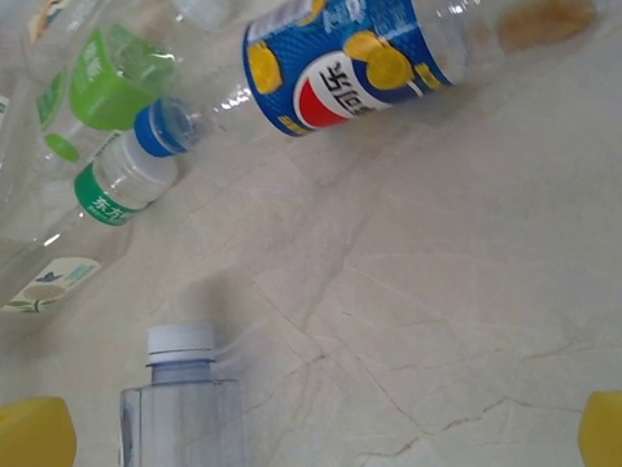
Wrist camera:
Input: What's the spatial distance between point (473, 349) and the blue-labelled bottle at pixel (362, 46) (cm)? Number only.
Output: 12.3
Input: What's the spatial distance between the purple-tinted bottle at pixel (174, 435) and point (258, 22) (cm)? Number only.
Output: 18.2
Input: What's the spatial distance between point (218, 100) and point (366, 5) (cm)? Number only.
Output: 8.7
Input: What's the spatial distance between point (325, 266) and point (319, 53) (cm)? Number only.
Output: 9.8
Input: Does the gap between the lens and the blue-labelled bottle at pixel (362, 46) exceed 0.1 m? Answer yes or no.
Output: yes
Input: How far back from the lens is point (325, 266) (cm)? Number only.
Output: 24.4
